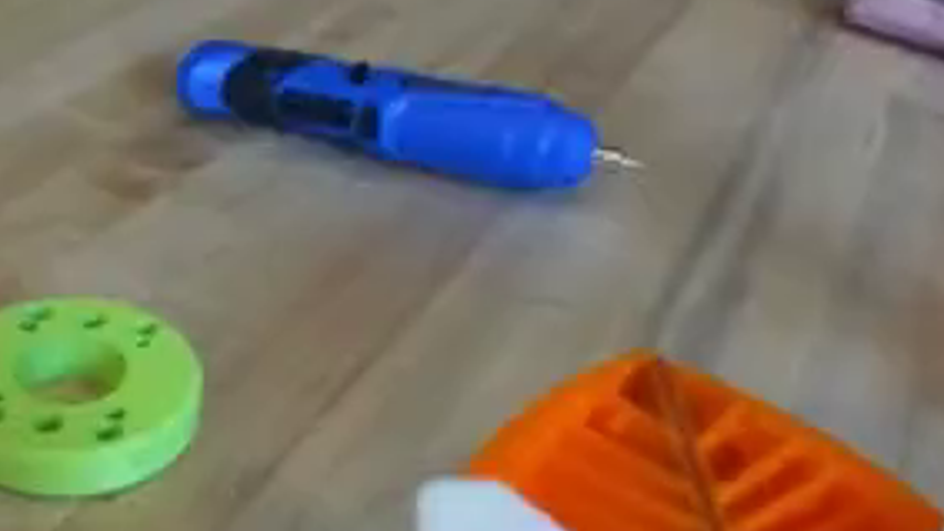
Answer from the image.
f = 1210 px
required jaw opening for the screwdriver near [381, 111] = 1.7 in.
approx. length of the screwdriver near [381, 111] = 8.1 in.
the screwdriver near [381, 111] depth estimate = 22.4 in.
